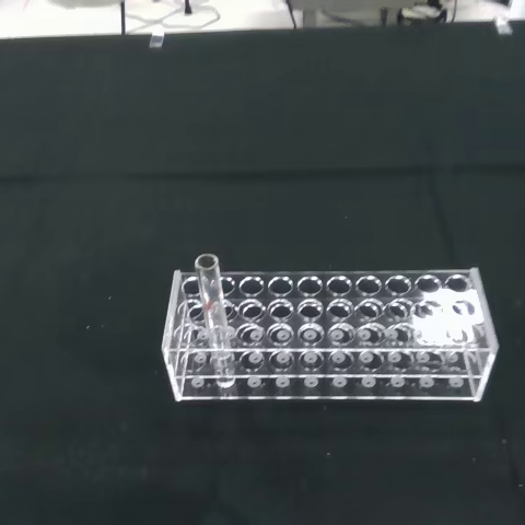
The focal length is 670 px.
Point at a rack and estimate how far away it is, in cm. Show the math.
Location: (357, 378)
Opposite edges: (164, 330), (493, 330)
Size in pixels = 493 - 164 = 329 px
Physical size: about 24.7 cm
Distance from the camera = focal length * physical size / size in pixels = 670 * 24.7 / 329 = 50.3 cm
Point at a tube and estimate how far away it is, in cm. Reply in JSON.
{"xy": [211, 322], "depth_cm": 49.2}
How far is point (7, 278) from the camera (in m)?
0.656
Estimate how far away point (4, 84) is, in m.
0.903
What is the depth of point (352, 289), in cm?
54.5
